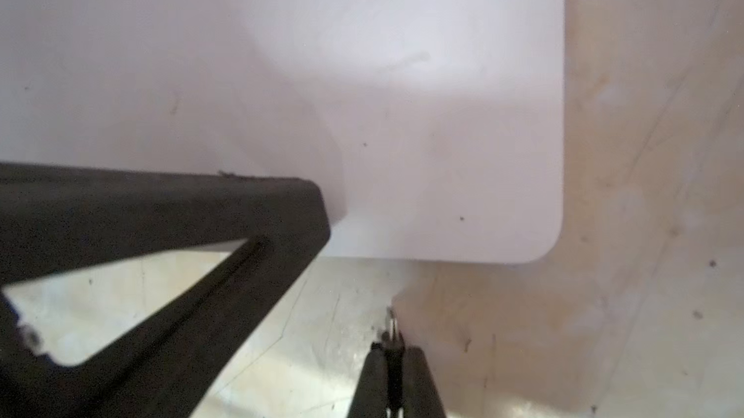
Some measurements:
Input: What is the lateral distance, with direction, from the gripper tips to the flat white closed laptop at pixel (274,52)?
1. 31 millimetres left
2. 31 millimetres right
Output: 1
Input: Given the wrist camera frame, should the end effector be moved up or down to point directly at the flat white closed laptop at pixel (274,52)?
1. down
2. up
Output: 2
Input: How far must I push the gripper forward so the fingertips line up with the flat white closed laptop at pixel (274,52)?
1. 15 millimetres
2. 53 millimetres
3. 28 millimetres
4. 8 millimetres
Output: 3
